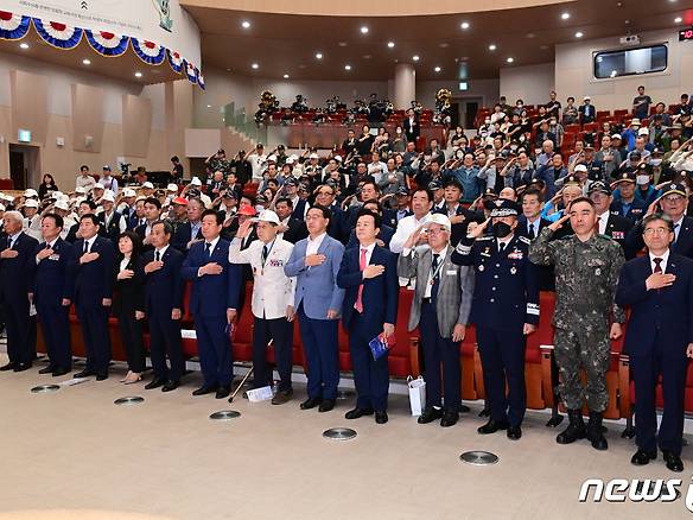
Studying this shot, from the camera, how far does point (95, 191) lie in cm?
1164

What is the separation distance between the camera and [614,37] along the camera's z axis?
67.9 feet

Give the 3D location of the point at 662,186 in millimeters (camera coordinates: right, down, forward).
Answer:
(2890, -667, 6073)

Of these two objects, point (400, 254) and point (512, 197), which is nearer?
point (400, 254)

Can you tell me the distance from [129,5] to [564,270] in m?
14.2

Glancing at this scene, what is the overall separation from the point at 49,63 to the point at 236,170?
7.06 m

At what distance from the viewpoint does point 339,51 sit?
22.4m

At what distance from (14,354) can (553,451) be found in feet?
17.7

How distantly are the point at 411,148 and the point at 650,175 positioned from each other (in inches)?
280

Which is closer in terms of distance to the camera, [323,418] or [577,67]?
[323,418]

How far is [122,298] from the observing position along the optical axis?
6.22 meters

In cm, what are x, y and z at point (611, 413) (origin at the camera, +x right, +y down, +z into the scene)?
(175, 102, 439)

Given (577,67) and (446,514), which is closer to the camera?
(446,514)

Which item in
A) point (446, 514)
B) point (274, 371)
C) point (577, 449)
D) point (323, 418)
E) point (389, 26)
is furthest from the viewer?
point (389, 26)

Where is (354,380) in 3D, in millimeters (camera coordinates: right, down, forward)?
(63, 978, 5414)

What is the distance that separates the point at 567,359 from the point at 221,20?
664 inches

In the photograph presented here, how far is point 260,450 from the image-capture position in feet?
13.9

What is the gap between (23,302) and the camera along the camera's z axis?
689 cm

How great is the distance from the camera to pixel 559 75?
854 inches

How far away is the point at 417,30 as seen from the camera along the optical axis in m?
19.9

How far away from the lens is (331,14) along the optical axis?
59.7ft

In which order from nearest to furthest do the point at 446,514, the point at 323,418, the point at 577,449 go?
1. the point at 446,514
2. the point at 577,449
3. the point at 323,418

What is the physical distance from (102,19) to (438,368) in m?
13.4
